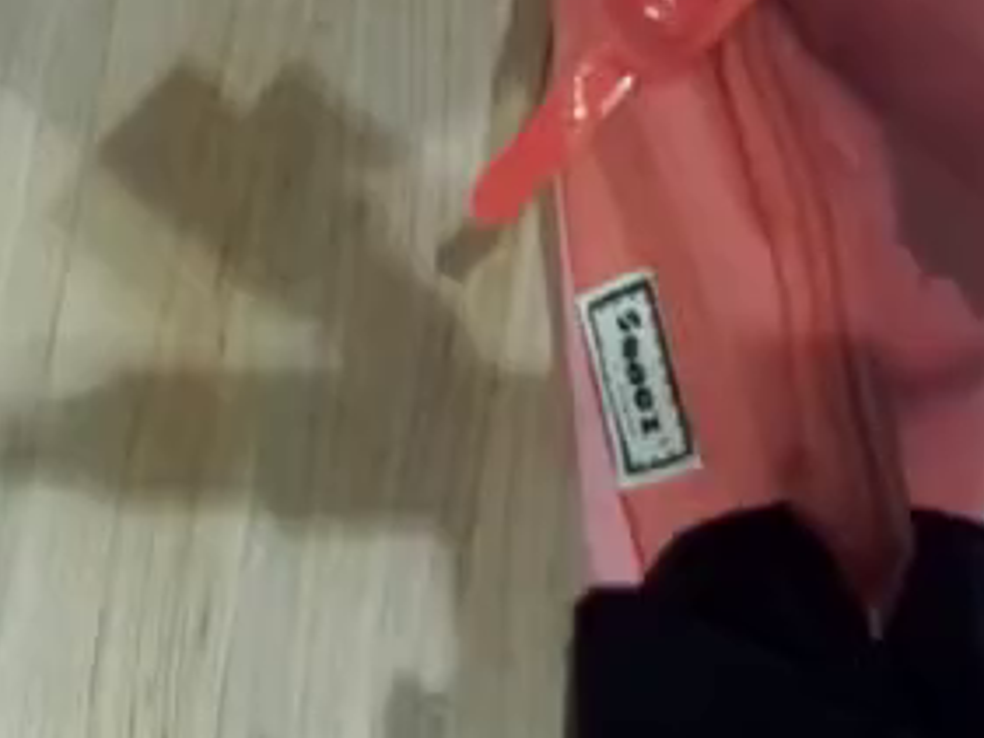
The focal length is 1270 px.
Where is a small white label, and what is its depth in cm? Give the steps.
Location: (653, 438)
Edges: (610, 283), (661, 476)
Size in the image = sqrt((661 - 610)**2 + (476 - 283)**2) = 200 px
Actual size ~ 3.2 cm
Depth = focal length * actual size / size in the image = 1270 * 3.2 / 200 = 20.3 cm
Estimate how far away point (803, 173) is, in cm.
18.0
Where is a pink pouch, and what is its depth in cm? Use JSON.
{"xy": [775, 134], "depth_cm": 18.1}
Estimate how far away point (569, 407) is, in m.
0.268
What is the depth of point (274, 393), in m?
0.265
